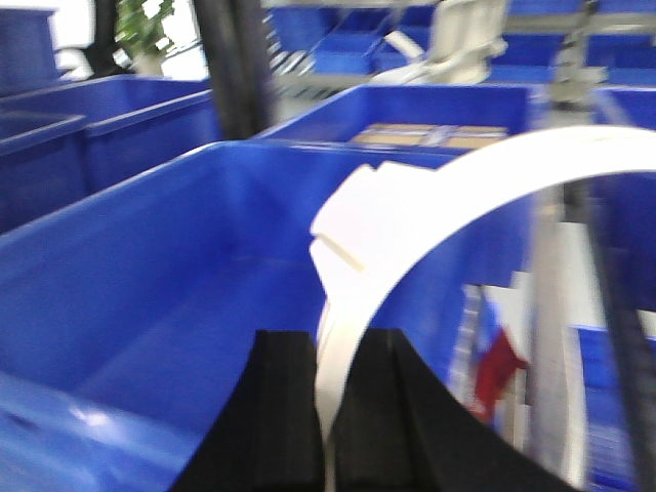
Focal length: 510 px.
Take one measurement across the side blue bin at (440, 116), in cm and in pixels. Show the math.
Physical span ≈ 38.1 cm
Opposite edges: (297, 116), (543, 116)
Span in the image = 543 − 297 = 246 px
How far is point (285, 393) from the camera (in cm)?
9.2
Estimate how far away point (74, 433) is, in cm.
24.2
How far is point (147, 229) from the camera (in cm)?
51.6
